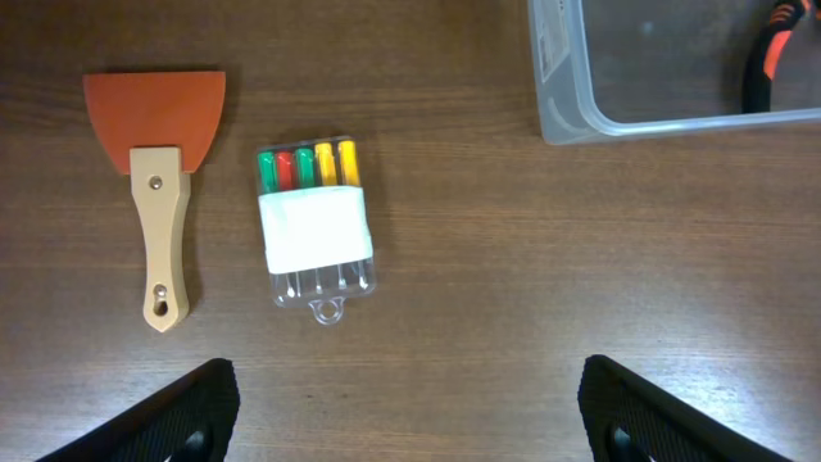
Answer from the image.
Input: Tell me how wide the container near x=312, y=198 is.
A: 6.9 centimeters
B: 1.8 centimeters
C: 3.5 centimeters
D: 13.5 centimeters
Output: A: 6.9 centimeters
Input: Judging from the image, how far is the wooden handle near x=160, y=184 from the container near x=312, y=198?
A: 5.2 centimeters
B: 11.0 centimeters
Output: B: 11.0 centimeters
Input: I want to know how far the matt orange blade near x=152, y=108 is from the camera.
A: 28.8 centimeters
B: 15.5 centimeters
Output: A: 28.8 centimeters
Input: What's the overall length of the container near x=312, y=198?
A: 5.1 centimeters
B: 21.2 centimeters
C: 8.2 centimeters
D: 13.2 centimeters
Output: D: 13.2 centimeters
